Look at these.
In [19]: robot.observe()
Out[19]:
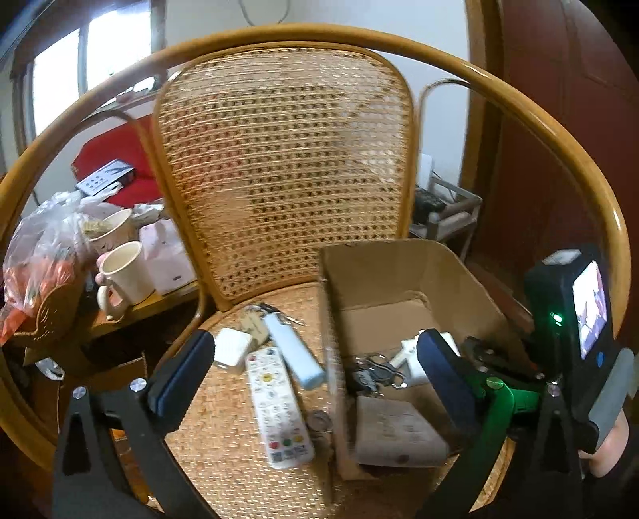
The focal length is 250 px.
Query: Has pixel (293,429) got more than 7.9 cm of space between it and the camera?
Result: Yes.
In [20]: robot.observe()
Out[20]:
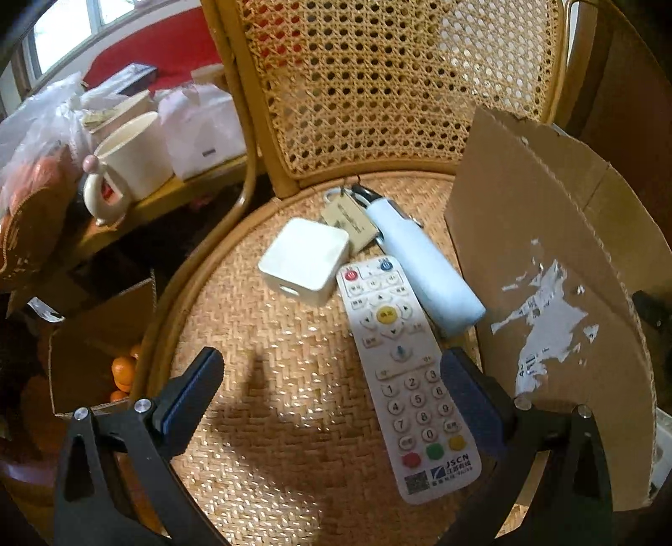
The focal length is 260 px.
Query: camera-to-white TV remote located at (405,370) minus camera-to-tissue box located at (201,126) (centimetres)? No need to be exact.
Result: -9
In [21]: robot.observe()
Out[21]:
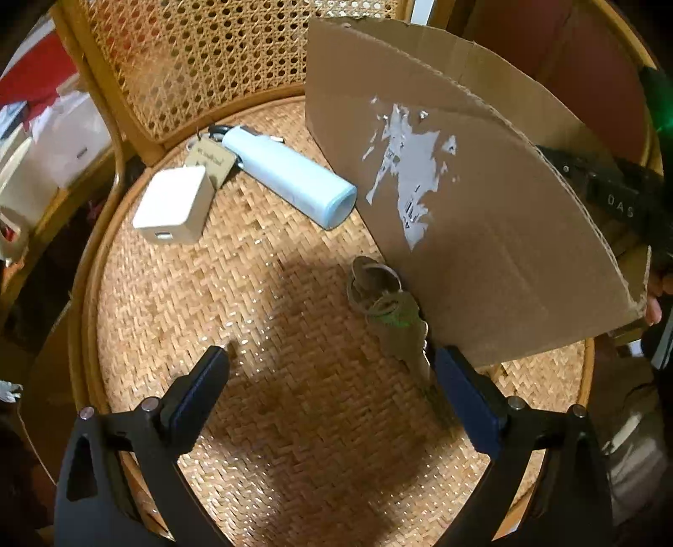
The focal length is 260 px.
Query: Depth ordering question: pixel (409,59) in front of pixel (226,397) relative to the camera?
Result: Yes.
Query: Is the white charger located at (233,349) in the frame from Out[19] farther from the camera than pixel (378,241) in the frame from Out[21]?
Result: Yes.
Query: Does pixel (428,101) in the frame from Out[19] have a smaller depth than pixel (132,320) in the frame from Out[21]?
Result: No.
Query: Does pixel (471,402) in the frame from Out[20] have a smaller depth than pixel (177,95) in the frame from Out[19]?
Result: Yes.
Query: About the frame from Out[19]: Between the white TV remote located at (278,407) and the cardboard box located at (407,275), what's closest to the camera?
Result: white TV remote
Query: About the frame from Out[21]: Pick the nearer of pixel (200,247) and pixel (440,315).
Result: pixel (440,315)
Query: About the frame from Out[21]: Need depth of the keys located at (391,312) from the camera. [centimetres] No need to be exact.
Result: 13
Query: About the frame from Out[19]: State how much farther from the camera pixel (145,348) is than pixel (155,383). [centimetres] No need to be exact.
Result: 38
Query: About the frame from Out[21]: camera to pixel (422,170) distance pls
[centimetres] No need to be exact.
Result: 9
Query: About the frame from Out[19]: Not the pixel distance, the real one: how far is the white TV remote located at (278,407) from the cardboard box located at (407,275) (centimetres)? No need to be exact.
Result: 23
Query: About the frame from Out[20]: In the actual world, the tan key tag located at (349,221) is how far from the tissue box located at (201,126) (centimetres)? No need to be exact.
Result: 19
